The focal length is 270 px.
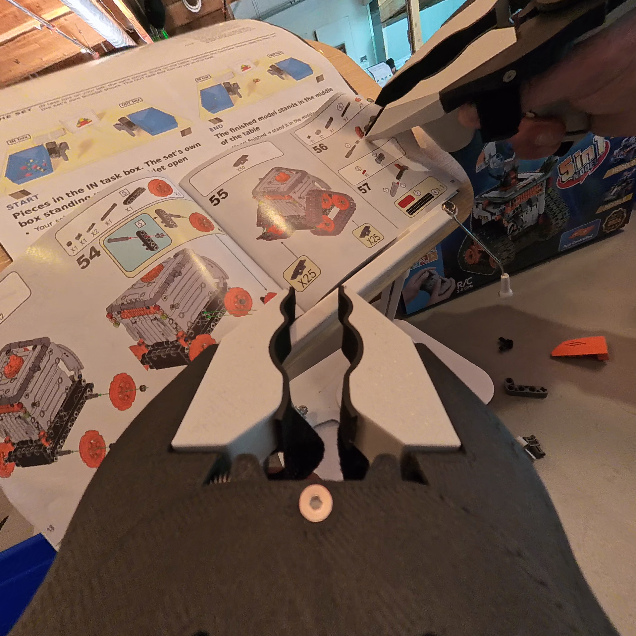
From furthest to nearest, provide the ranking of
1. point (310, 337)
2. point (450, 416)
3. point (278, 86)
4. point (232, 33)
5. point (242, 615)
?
1. point (232, 33)
2. point (278, 86)
3. point (310, 337)
4. point (450, 416)
5. point (242, 615)

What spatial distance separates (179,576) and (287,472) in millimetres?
219

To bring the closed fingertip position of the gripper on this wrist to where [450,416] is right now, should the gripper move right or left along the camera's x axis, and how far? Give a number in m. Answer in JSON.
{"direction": "right", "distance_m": 0.034}

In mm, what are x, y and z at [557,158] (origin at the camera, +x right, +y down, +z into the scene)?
(264, -176, 295)

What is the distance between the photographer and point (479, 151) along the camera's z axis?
279mm

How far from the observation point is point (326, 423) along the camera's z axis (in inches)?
11.61

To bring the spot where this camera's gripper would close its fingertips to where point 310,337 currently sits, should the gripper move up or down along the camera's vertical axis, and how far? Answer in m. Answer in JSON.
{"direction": "down", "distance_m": 0.026}

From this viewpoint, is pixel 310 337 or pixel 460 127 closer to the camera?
pixel 310 337

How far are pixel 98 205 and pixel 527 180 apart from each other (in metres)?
0.40

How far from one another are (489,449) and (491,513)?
0.56 inches

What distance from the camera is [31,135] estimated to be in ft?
0.56

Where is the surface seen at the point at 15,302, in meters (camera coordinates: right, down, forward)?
(-0.157, -0.008, 0.139)

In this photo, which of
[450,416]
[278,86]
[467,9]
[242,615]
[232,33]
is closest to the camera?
[242,615]

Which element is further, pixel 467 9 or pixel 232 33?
pixel 232 33

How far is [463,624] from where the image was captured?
37mm

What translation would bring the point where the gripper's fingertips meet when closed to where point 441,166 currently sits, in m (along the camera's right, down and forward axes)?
(0.102, -0.110, 0.070)

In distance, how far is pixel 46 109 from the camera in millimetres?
180

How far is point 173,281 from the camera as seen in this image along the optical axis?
14.1 centimetres

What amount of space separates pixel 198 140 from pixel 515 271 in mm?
403

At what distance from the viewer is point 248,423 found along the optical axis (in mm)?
67

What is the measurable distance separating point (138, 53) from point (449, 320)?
40.8 centimetres

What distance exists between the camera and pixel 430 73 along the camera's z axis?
0.20 meters

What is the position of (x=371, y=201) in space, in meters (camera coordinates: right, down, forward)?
(0.038, -0.084, 0.191)

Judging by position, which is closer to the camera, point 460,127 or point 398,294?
point 460,127

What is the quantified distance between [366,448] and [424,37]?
7.18 m

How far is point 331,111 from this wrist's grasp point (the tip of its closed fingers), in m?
0.17

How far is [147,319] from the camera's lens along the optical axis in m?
0.14
